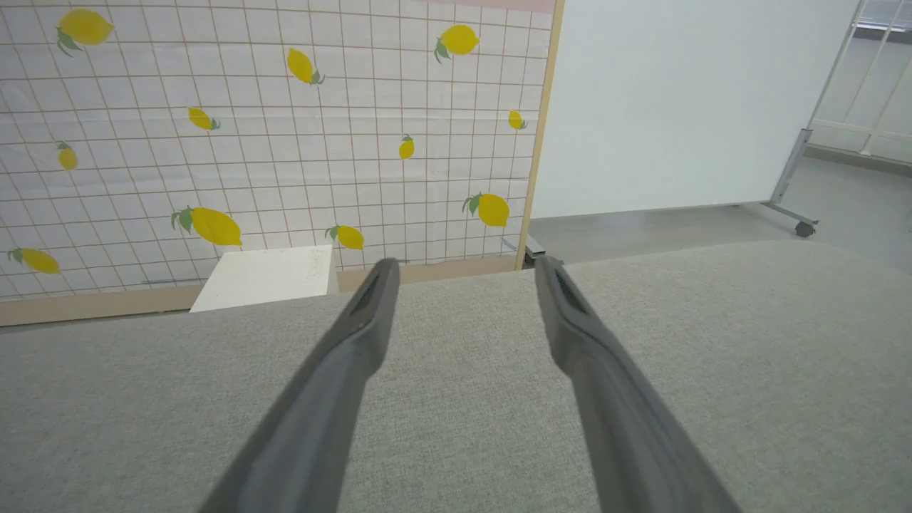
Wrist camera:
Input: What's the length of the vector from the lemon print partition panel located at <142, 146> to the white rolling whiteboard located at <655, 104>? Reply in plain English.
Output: Around 1232 mm, point to point.
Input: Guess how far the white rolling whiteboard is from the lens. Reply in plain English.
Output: About 1008 mm.
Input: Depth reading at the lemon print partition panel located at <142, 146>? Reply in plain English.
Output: Looks like 592 mm.
